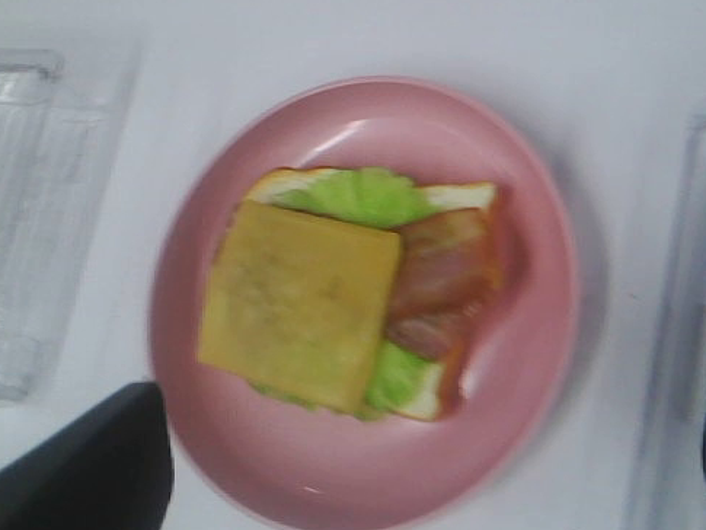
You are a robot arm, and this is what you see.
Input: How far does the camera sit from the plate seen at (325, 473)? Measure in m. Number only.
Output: 0.33
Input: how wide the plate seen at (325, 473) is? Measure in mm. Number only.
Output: 199
